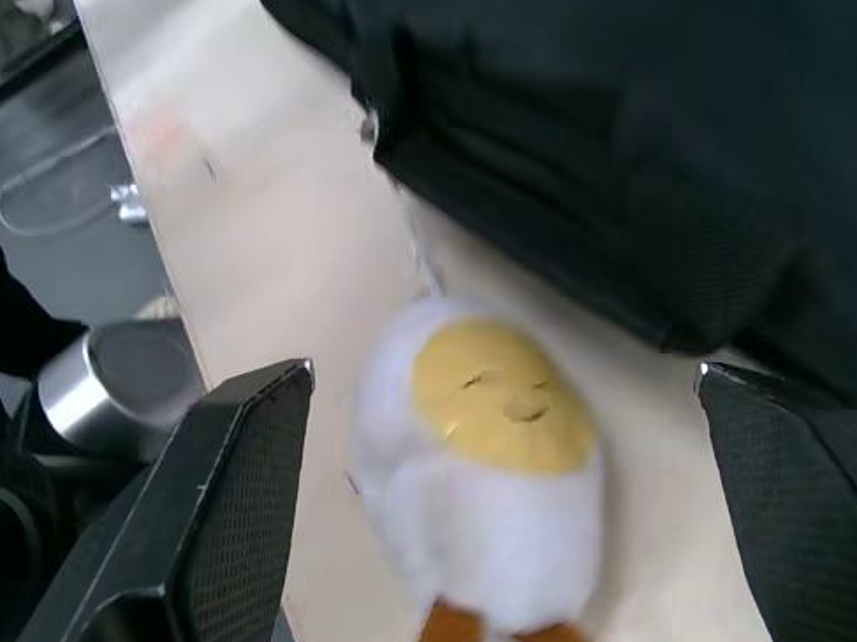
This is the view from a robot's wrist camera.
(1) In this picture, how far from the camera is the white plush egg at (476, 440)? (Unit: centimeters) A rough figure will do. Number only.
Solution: 14
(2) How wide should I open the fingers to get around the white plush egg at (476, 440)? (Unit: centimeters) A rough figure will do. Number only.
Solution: 6
